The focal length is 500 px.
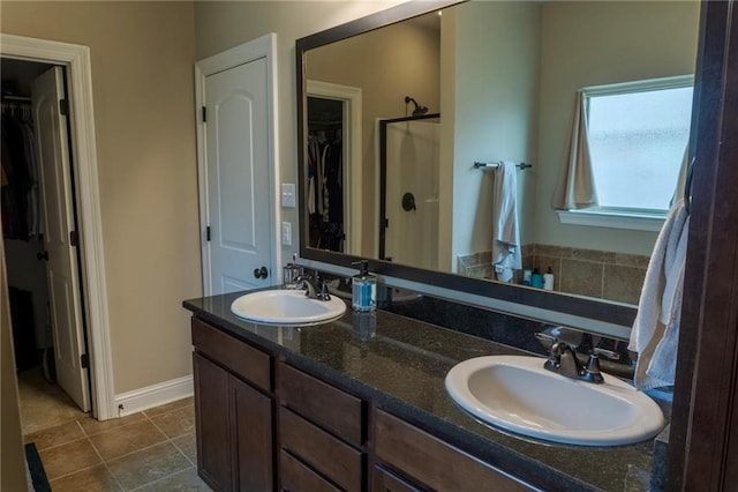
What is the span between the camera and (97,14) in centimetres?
265

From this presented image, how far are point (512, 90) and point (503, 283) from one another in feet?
2.00

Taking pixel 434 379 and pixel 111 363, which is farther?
pixel 111 363

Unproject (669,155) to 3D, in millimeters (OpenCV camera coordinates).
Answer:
(752, -227, 1258)

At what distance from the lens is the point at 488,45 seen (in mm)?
1637

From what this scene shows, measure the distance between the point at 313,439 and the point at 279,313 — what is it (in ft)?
2.61

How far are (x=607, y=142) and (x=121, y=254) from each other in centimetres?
258

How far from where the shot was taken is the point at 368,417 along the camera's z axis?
1326mm

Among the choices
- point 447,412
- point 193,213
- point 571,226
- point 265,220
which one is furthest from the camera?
point 193,213

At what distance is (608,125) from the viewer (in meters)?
1.39

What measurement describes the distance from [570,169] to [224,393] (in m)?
1.47

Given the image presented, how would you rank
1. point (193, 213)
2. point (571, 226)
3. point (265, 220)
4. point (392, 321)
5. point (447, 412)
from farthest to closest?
point (193, 213), point (265, 220), point (392, 321), point (571, 226), point (447, 412)

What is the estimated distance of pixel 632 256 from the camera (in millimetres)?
1350

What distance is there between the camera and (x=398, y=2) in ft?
6.18

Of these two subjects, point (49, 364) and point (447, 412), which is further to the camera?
point (49, 364)

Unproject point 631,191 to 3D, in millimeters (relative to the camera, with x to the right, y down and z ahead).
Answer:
(704, -147, 1349)

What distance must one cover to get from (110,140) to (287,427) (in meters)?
2.00

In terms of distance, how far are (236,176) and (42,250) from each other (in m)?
2.09

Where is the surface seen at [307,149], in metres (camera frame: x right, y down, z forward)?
(-0.29, -0.45, 2.36)

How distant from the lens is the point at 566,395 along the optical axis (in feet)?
4.21

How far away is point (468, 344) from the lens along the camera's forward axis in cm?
160

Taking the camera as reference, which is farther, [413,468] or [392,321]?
[392,321]

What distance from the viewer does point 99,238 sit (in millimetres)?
2771
